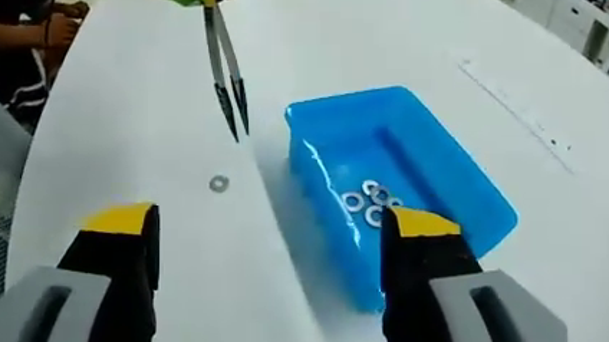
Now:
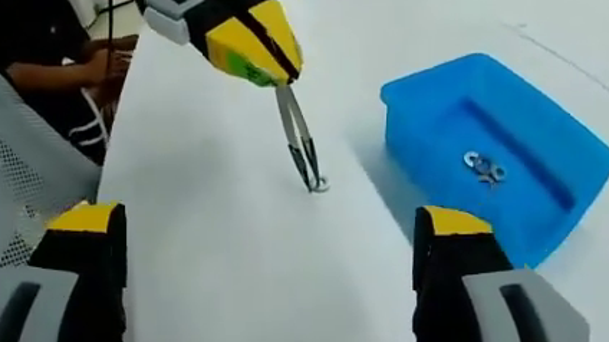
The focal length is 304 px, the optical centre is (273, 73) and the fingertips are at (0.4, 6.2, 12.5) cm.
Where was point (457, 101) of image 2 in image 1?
[371, 129]
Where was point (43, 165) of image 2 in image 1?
out of view
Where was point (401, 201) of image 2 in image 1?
[291, 217]
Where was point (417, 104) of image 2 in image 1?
[324, 127]
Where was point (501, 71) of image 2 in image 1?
[419, 108]
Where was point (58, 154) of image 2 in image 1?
out of view
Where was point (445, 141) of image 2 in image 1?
[348, 167]
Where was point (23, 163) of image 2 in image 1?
out of view
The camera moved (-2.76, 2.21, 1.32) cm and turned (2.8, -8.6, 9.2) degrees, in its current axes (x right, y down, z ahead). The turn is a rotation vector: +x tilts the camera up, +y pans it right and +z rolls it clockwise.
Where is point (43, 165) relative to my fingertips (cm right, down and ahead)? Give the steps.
Same point in image 1: out of view, so can't triangulate
Depth by eye: about 20.6 cm
Right of the camera: about -20.5 cm
Down from the camera: about 8.3 cm
Offset = (right, down, depth) - fingertips = (-20.5, 8.3, 20.6) - (0.4, 6.2, 12.5) = (-20.9, 2.1, 8.1) cm
Would closing now pinch that exact spot? no
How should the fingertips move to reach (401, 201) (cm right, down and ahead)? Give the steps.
Same point in image 1: (291, 217)
Lens distortion: too large to triangulate
Depth by eye: about 18.5 cm
Right of the camera: about 9.0 cm
Down from the camera: about 9.0 cm
Offset = (right, down, depth) - fingertips = (9.0, 9.0, 18.5) - (0.4, 6.2, 12.5) = (8.6, 2.8, 6.0) cm
Would closing now pinch that exact spot? no
